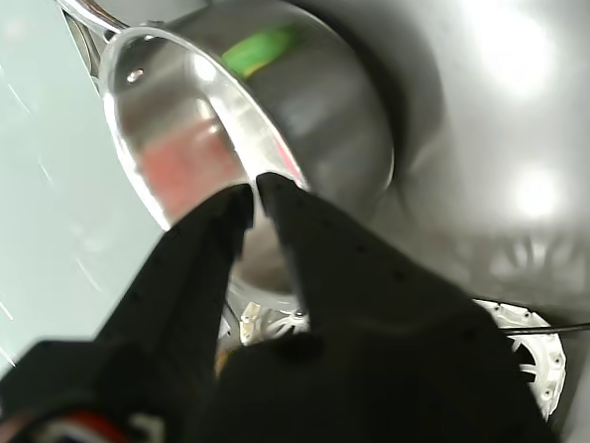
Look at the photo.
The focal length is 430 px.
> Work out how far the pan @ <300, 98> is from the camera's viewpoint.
The z-distance from the camera to the pan @ <300, 98> is 19.9 centimeters.
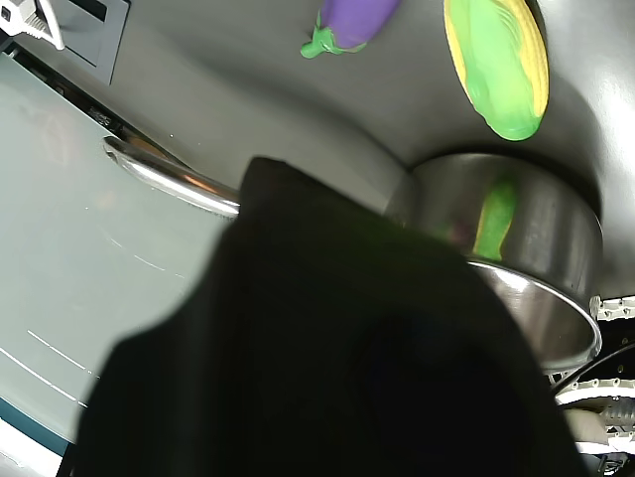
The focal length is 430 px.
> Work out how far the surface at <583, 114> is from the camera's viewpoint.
The z-distance from the camera to the surface at <583, 114> is 20.9 centimeters.
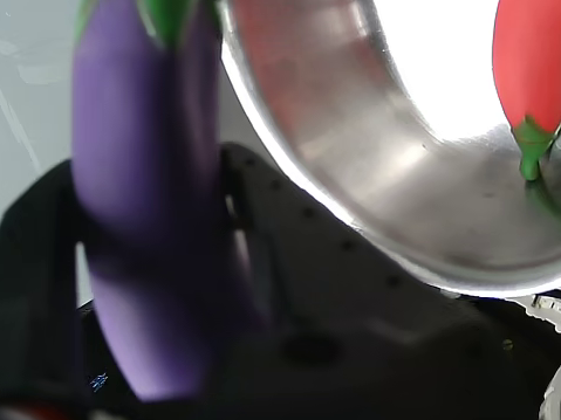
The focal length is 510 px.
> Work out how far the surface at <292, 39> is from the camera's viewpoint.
The z-distance from the camera to the surface at <292, 39> is 25.8 centimeters.
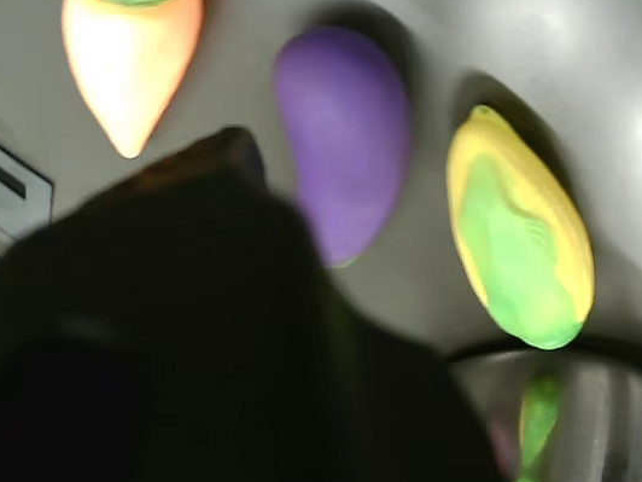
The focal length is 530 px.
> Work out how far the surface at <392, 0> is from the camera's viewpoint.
The z-distance from the camera to the surface at <392, 0> is 16.1 centimeters.
